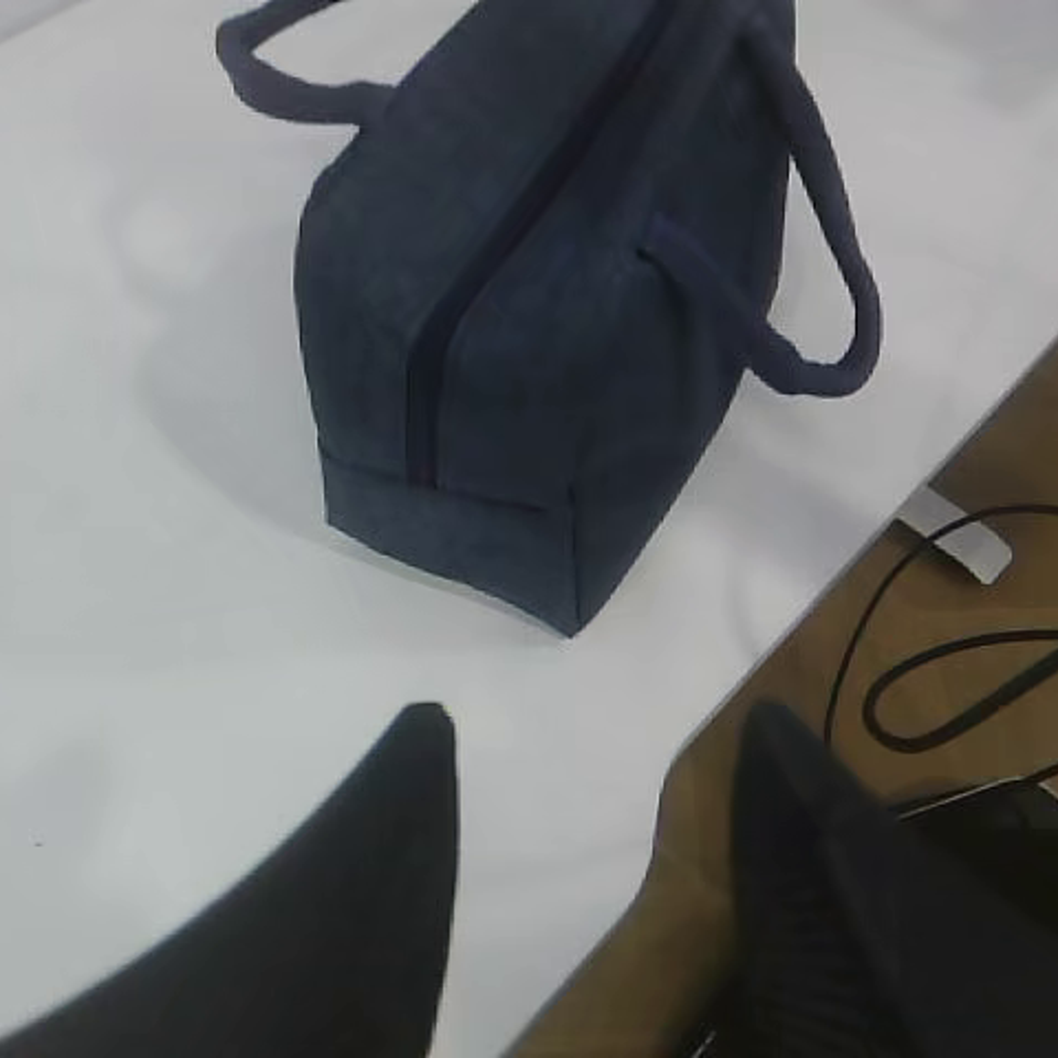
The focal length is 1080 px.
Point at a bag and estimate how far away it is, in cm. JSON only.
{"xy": [538, 252], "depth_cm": 32.8}
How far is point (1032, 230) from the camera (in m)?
0.577
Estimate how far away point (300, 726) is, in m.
0.433
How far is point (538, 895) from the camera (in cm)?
40.1
